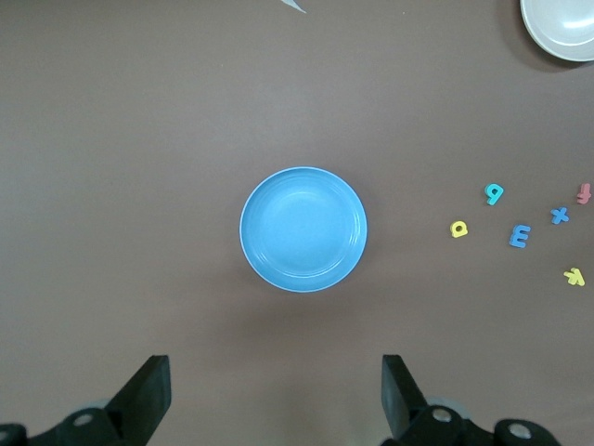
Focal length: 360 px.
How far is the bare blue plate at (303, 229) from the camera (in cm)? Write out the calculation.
Physical span: about 19.7 cm
Edges: (258, 274), (347, 185)
Apparent span = sqrt((347 - 258)^2 + (274 - 185)^2) = 126 px
Depth = focal length * physical span / apparent span = 360 * 19.7 / 126 = 56.3 cm
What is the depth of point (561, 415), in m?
0.64
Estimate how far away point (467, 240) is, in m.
0.59
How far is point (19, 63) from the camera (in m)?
0.53
